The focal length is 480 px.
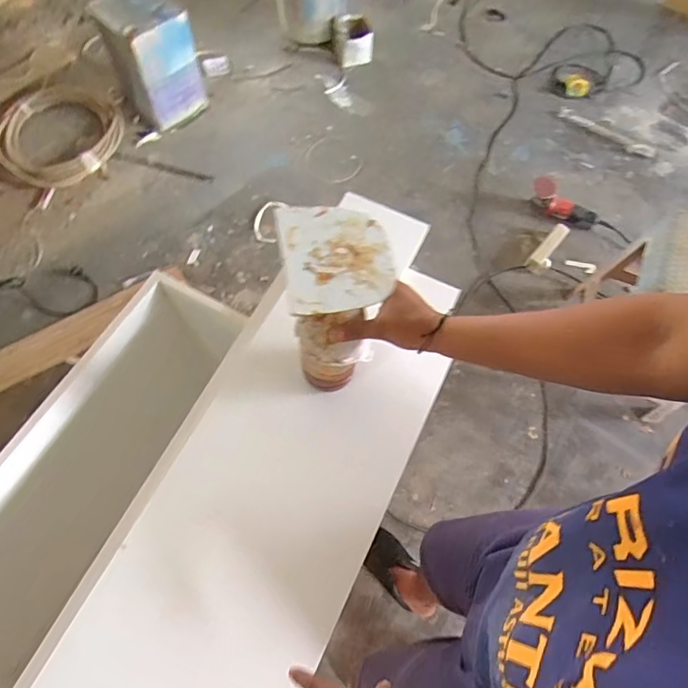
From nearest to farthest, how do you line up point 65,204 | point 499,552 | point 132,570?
point 499,552
point 132,570
point 65,204

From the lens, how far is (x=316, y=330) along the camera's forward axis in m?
0.571

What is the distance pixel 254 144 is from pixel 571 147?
1.218 metres

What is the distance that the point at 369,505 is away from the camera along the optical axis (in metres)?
0.781

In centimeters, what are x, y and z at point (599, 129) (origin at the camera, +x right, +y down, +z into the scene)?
(102.3, -85.6, 194.4)

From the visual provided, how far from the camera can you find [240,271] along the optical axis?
1.545 metres

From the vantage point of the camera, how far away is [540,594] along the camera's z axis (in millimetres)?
341

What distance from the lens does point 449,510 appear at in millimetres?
1269

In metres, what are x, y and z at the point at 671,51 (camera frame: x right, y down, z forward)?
(1.452, -1.296, 2.168)

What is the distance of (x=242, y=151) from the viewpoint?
70.24 inches

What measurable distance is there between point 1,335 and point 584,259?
194.8cm

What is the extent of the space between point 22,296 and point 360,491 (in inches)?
52.00

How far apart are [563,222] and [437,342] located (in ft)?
4.566

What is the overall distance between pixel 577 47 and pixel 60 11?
2.302m

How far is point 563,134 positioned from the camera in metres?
1.902

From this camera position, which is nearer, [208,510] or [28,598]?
[208,510]

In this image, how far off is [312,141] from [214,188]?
44.4 centimetres

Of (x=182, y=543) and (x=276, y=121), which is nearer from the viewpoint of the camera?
(x=182, y=543)

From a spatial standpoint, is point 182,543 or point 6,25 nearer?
point 182,543

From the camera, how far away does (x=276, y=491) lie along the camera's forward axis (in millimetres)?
759

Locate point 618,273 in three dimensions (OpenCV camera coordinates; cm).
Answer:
(83.9, -21.5, 147.3)

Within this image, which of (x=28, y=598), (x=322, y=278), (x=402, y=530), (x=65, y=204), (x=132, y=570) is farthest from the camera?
(x=65, y=204)

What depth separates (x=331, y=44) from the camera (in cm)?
195.0
